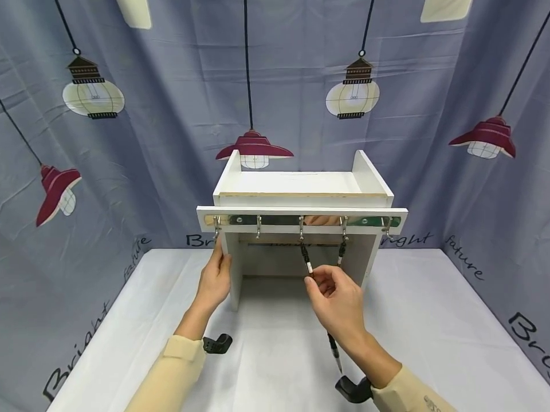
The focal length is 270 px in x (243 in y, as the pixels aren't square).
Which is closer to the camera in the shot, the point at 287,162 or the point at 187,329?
the point at 187,329

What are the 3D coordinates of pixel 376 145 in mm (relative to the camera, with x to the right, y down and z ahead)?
(256, -170, 687)

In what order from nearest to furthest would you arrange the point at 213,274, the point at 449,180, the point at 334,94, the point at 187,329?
the point at 187,329, the point at 213,274, the point at 334,94, the point at 449,180

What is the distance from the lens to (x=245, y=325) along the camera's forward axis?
67.7cm

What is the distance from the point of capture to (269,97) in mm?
620

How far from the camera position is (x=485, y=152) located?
720 millimetres

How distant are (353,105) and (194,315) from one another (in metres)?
0.595

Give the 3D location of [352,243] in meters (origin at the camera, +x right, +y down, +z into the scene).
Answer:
(0.210, 0.112, 0.733)

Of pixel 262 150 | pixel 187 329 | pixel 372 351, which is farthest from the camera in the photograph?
pixel 262 150

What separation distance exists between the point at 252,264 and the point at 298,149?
416 mm

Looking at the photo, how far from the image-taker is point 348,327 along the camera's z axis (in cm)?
41.3

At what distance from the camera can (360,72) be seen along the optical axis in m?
0.585

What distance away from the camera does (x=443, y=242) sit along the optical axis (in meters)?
0.913

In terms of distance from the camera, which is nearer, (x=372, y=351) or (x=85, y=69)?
(x=372, y=351)

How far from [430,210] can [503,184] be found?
20.5cm

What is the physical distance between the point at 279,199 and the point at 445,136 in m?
0.522

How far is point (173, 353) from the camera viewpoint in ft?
1.436

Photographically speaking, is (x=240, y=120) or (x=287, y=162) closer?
(x=240, y=120)

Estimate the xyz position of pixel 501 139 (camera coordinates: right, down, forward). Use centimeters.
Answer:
(55.4, -18.1, 66.5)

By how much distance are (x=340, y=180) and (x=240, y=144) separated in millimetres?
275

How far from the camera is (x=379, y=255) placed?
2.933 ft

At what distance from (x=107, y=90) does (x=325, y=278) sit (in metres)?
0.639

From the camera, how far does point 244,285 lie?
2.589 feet
